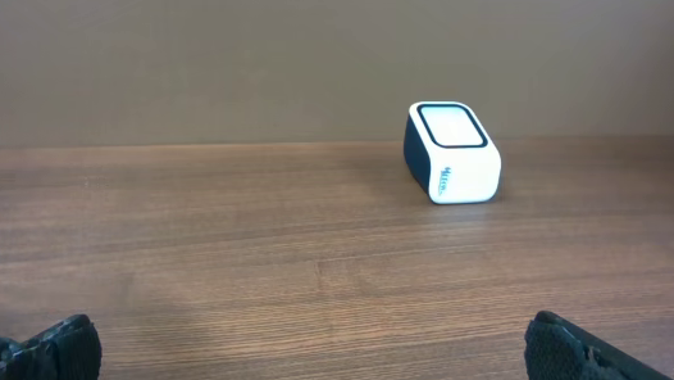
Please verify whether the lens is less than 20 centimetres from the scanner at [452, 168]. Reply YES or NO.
NO
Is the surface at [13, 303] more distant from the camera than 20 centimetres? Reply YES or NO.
YES
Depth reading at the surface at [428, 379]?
28.8 centimetres
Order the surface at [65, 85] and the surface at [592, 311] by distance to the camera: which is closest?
The surface at [592, 311]
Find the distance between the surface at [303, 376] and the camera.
28.1 centimetres
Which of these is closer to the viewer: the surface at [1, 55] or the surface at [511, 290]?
The surface at [511, 290]
